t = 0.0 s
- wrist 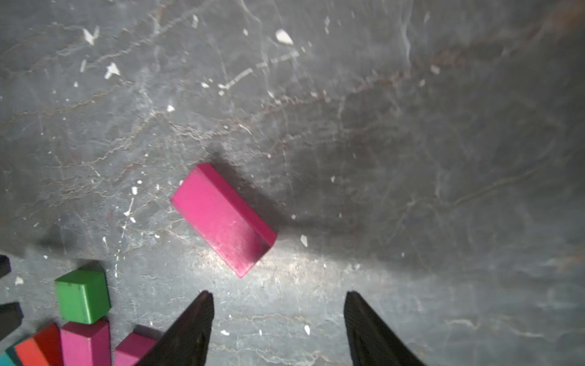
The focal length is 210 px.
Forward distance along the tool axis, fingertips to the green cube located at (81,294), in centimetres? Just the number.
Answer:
3.4
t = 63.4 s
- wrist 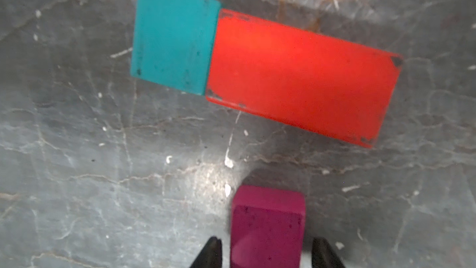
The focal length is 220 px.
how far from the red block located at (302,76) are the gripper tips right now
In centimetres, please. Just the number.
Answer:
6.9
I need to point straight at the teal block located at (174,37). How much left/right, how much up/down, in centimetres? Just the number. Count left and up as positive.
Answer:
(+3.3, +7.7)
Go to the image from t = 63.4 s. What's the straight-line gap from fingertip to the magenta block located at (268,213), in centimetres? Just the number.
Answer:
2.1
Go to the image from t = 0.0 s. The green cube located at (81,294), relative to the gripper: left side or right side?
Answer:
left
